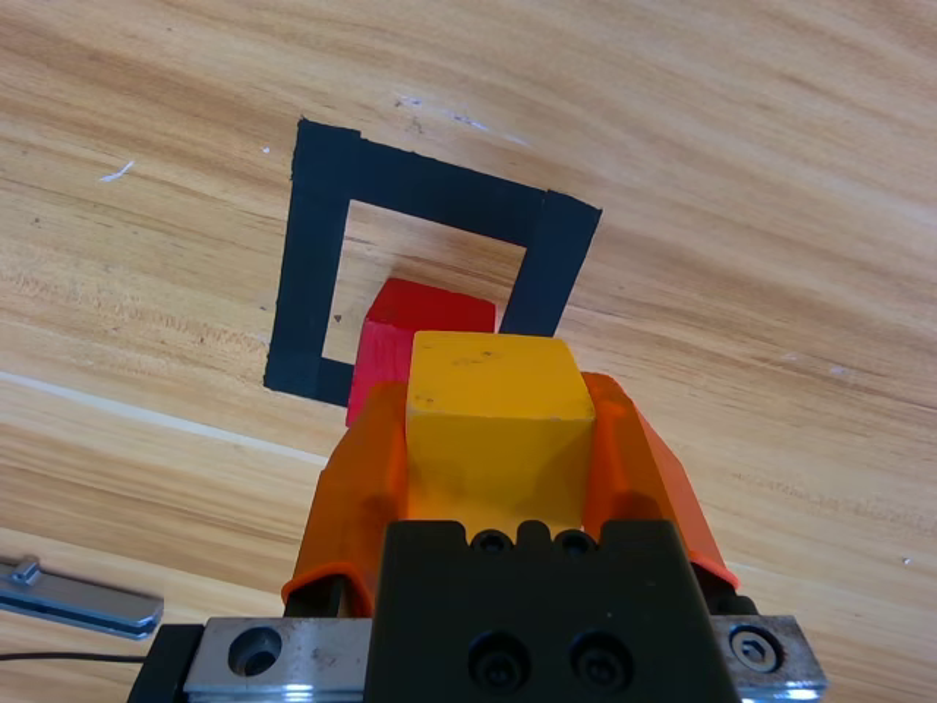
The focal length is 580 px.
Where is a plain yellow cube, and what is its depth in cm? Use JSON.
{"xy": [499, 403], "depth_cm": 12.4}
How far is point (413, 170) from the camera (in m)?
0.188
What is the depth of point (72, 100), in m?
0.184
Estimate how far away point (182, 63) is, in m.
0.177
